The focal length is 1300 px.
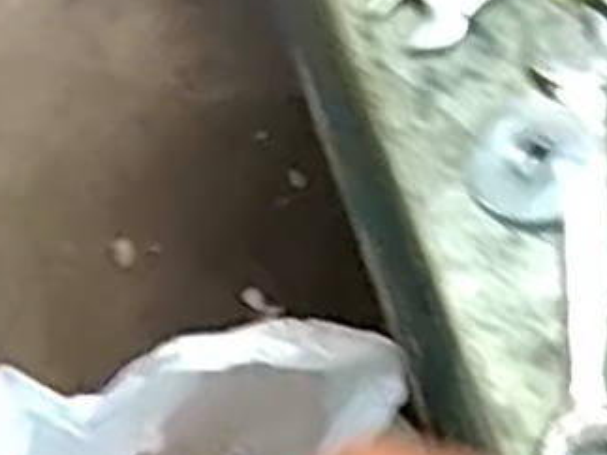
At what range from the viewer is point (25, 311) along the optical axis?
58.99 inches

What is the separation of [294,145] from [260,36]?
5.15 inches

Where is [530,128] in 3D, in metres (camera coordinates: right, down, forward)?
(0.084, -0.037, 0.476)

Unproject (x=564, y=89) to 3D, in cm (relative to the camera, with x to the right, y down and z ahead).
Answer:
(9.9, -5.2, 48.4)

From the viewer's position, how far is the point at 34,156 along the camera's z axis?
1.528 meters

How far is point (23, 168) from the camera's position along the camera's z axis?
1529 mm

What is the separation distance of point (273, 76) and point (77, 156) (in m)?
0.239

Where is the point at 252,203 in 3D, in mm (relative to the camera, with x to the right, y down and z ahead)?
(-54, -27, 1476)

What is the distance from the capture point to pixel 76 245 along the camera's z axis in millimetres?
1507

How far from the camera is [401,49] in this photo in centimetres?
49.5

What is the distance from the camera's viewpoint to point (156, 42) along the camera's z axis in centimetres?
152.4

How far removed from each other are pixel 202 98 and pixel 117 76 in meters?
0.106

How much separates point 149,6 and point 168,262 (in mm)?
299

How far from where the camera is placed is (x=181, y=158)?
58.75 inches

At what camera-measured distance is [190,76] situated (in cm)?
150.5

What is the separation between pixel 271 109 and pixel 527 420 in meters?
1.054

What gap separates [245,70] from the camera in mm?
1484
